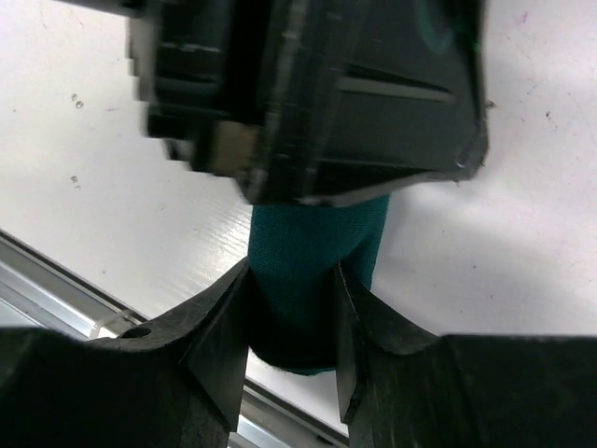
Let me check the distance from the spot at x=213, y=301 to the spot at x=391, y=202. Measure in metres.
about 0.086 m
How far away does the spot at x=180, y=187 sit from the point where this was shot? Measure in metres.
about 0.175 m
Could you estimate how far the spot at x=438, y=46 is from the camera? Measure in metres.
about 0.081 m
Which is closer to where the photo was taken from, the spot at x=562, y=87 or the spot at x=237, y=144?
the spot at x=237, y=144
